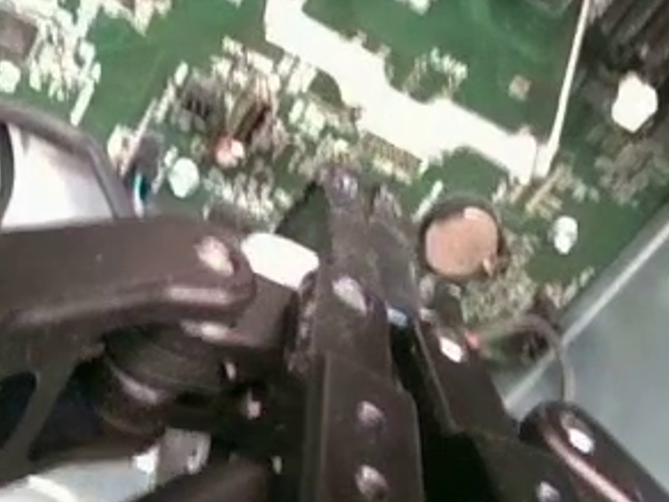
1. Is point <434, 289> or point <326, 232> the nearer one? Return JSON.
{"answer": "point <326, 232>"}
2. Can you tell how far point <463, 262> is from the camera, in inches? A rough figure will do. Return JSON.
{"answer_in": 10}
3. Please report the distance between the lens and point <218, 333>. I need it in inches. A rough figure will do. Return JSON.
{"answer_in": 4}
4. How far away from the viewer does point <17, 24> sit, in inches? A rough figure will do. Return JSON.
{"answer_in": 8}
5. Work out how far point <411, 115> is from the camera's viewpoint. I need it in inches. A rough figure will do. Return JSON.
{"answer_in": 9}
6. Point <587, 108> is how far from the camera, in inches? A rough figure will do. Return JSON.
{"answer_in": 9}
